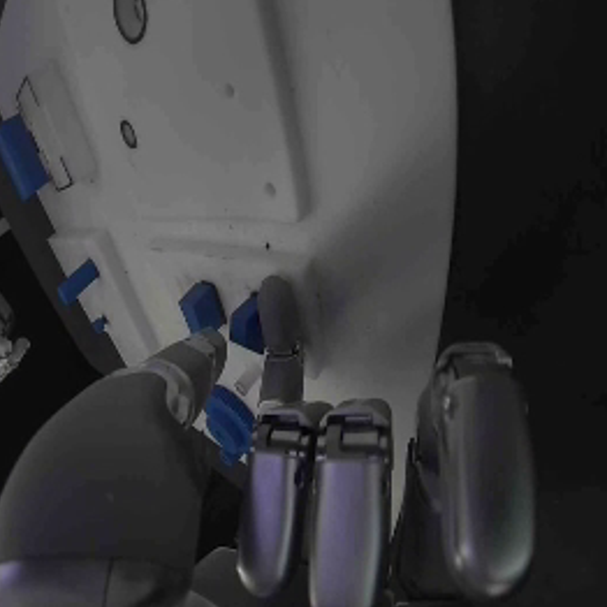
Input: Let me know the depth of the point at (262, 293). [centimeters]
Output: ~13.2 centimeters.
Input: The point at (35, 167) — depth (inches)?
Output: ~8.1 inches.
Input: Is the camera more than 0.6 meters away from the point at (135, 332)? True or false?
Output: False.
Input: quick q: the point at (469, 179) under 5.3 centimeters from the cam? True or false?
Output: False.
